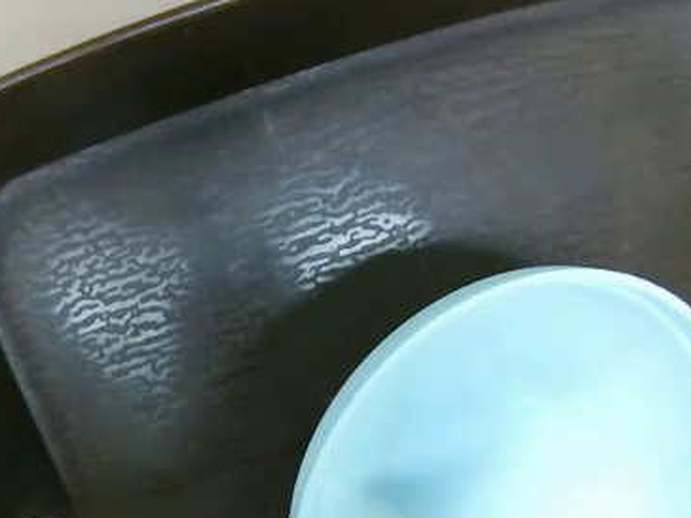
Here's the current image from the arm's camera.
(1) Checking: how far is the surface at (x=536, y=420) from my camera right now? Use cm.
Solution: I'd say 14.9 centimeters.
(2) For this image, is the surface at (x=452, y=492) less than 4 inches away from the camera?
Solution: No
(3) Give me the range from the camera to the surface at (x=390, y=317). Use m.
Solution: Maybe 0.178 meters.
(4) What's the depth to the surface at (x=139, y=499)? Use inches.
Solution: I'd say 6.7 inches.
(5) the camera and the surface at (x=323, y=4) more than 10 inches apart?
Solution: No
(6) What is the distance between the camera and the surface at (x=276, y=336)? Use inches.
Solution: The depth is 6.8 inches.
